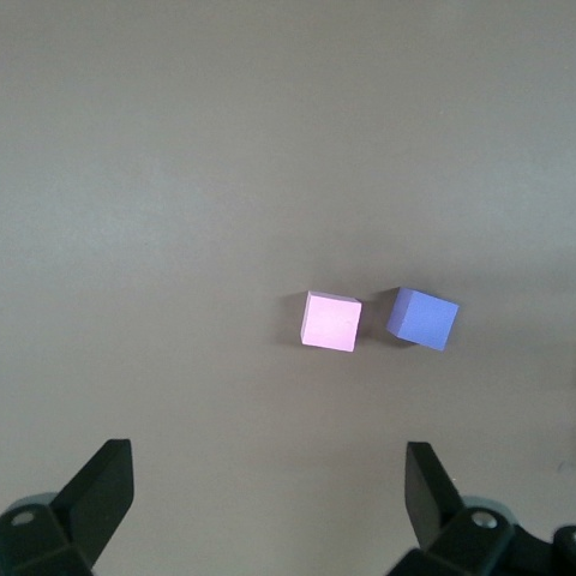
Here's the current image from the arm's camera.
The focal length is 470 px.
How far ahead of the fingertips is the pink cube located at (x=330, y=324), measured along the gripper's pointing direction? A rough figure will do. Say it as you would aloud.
Forty centimetres.
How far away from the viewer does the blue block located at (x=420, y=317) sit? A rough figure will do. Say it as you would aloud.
Fifty-seven centimetres.
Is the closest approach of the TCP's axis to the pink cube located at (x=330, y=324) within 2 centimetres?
Nope.
